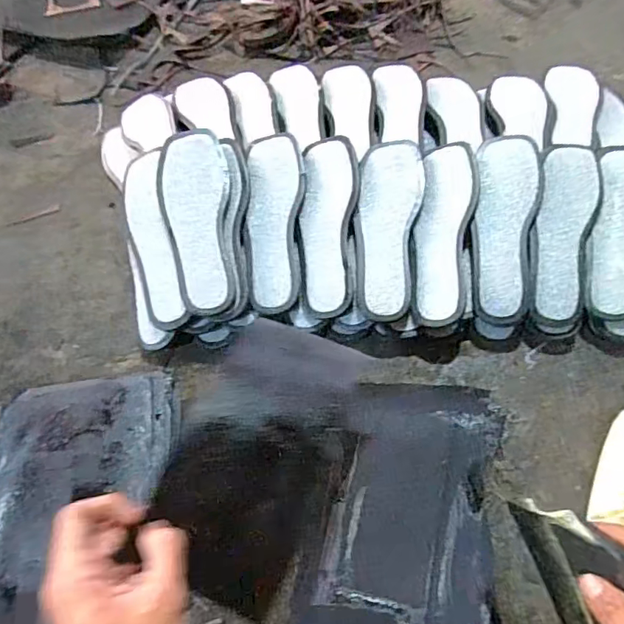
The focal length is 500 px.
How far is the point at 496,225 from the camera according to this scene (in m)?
0.61

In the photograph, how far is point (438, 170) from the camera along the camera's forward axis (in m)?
0.64

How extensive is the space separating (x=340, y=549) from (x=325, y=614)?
2.28 inches

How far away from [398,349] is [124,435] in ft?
1.10

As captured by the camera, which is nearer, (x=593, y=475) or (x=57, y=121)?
(x=593, y=475)

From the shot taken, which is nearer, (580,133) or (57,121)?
(580,133)

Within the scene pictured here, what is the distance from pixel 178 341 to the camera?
24.79 inches

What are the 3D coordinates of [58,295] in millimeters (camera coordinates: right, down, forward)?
(-349, -23, 696)

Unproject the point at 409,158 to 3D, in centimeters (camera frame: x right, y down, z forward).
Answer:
(12.6, -19.8, 64.9)

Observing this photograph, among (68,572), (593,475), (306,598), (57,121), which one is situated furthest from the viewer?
(57,121)

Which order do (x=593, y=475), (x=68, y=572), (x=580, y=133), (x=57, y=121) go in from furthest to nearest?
(x=57, y=121), (x=580, y=133), (x=593, y=475), (x=68, y=572)

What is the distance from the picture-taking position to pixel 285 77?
0.78m

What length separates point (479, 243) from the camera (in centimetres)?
61.3

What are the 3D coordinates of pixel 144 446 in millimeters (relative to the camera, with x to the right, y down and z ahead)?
(-186, 150, 561)

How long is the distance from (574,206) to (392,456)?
37.6cm

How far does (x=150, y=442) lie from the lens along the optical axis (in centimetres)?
56.4

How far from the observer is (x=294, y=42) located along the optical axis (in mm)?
909

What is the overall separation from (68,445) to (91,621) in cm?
30.2

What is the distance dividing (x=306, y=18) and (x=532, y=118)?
447 millimetres

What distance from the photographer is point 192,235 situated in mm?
605

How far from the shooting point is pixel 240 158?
0.65 metres

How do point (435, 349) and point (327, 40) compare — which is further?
point (327, 40)

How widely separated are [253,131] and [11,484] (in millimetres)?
535
